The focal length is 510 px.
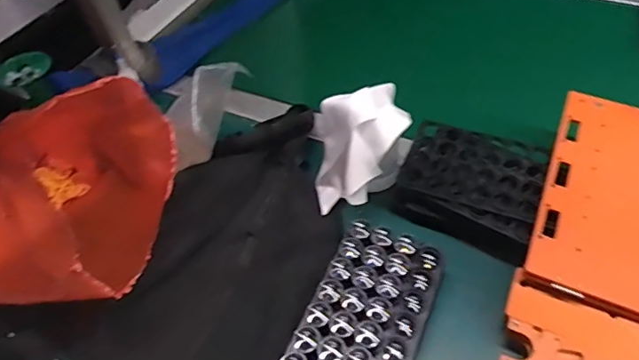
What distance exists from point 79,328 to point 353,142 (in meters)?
0.314

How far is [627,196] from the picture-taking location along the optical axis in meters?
0.476

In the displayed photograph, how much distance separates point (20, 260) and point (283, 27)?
686mm

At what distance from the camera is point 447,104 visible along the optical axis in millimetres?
1054

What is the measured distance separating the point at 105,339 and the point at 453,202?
0.357 m

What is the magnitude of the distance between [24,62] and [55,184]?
185mm

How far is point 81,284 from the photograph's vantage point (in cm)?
43.9

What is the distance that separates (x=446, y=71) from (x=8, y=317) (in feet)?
2.712

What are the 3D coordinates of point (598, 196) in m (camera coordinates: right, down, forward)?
(0.271, 0.016, 0.478)

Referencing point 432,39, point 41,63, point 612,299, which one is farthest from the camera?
point 432,39

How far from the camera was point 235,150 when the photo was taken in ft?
2.034

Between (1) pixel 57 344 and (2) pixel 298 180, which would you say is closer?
(1) pixel 57 344

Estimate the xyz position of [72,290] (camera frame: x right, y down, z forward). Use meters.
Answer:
(-0.204, 0.090, 0.443)

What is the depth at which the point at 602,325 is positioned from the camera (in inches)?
16.83

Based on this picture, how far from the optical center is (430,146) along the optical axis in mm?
552

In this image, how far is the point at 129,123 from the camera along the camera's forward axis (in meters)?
0.625

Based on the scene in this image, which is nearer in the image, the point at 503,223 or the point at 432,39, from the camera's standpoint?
the point at 503,223

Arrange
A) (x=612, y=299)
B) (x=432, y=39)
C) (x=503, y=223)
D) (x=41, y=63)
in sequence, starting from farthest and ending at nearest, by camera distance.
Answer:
1. (x=432, y=39)
2. (x=41, y=63)
3. (x=503, y=223)
4. (x=612, y=299)

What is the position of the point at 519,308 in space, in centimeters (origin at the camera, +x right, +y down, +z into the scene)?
(17.8, 11.4, 44.7)

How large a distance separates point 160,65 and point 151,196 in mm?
316

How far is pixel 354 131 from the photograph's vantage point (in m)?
0.505

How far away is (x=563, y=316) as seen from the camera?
0.437 meters
